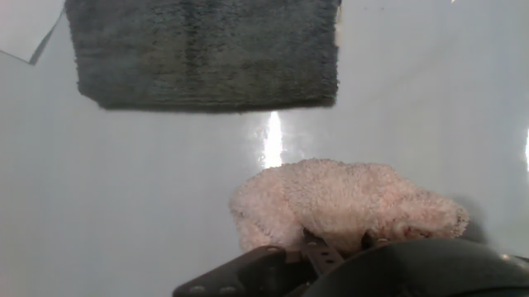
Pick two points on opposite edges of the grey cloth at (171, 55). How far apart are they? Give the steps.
Actual size ≈ 18.5 cm
Edges: (76, 55), (336, 55)
Size in pixels = 336 − 76 = 260 px
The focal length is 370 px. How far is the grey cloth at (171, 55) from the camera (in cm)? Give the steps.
Depth = focal length × actual size / size in pixels = 370 × 18.5 / 260 = 26.3 cm
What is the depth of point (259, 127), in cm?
29.8
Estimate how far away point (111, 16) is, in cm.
26.1
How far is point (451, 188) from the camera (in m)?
0.285
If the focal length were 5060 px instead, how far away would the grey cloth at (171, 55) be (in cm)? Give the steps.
Depth = focal length × actual size / size in pixels = 5060 × 18.5 / 260 = 360.0 cm
